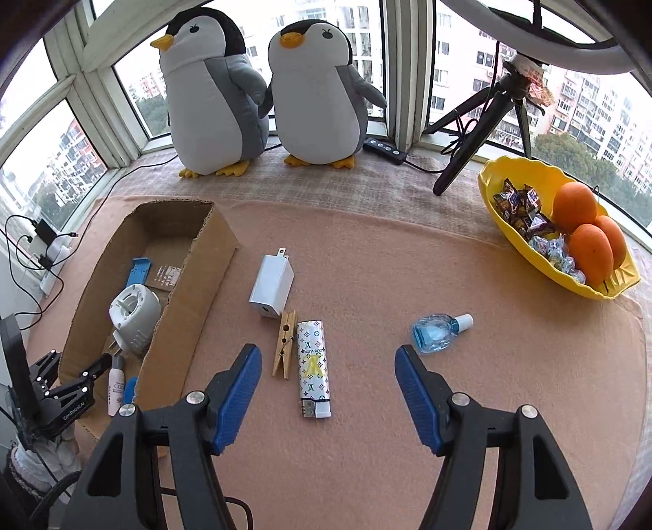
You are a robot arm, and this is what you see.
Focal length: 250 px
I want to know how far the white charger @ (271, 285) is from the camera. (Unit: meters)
About 0.207 meters.
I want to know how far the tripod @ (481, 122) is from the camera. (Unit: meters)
About 0.203 meters.
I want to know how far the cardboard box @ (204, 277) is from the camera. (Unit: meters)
About 0.219 meters.
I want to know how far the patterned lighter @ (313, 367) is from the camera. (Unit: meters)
About 0.193 meters.
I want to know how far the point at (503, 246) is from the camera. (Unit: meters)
About 0.238 meters.
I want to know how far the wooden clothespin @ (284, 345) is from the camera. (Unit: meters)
About 0.203 meters.
